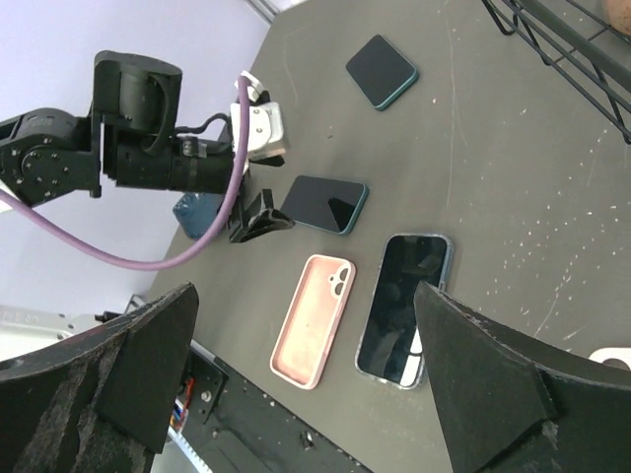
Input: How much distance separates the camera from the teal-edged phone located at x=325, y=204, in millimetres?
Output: 514 millimetres
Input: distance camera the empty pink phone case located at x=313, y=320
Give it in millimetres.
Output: 462 millimetres
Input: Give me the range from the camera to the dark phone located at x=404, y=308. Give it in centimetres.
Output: 37.7 centimetres
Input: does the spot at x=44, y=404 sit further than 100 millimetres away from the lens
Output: No
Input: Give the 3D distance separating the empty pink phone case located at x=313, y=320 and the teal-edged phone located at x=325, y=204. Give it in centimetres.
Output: 15.3 centimetres
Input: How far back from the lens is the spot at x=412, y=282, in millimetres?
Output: 382 millimetres
